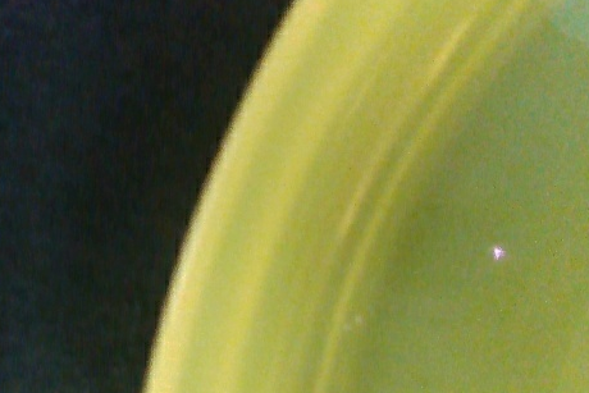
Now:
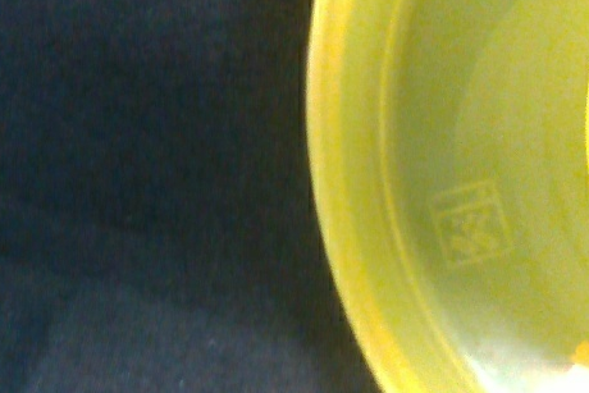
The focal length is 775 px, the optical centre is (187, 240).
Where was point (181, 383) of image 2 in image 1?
out of view
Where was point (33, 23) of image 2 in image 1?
out of view
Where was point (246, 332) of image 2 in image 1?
out of view
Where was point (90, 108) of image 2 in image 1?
out of view
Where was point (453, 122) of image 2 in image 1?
out of view
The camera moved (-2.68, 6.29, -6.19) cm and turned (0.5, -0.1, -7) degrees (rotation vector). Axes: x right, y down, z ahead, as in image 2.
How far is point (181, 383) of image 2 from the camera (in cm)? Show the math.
Match in image 1: out of view, so can't triangulate
Depth by eye ≈ 13.8 cm
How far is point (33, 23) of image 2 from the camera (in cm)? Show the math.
Match in image 1: out of view, so can't triangulate
Depth by eye ≈ 13.8 cm
